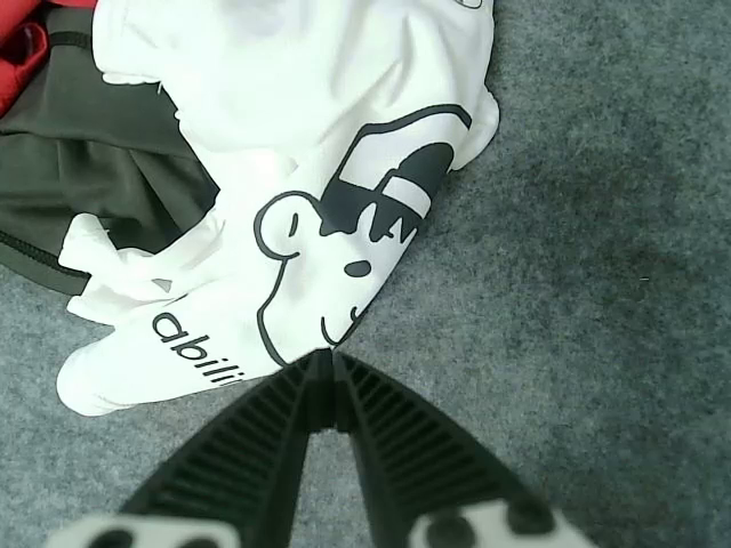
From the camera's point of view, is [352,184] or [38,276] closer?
[352,184]

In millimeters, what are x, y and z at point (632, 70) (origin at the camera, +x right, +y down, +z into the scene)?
(126, -96, 242)

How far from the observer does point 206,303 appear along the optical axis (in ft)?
0.66

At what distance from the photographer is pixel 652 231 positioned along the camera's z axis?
0.24 m

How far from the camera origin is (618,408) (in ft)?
0.81

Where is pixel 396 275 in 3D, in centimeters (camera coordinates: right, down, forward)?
(1.6, 0.0, 25.4)

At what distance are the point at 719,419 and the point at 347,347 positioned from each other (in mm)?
179

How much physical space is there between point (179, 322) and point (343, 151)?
0.09 meters

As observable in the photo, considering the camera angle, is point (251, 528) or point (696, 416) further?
point (696, 416)

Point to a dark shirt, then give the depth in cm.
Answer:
(102,194), 22.9 cm

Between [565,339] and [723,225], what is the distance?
8.9cm

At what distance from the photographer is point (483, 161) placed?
0.25 metres

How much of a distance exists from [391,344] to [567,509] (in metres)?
0.12

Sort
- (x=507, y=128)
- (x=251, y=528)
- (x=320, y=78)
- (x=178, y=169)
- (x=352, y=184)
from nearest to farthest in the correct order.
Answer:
(x=251, y=528) → (x=320, y=78) → (x=352, y=184) → (x=178, y=169) → (x=507, y=128)

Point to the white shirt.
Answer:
[307, 148]

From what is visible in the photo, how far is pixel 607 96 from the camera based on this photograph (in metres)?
0.24

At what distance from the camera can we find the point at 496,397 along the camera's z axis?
0.826 ft

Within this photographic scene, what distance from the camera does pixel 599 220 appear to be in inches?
9.66

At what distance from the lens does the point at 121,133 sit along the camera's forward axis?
0.703 ft
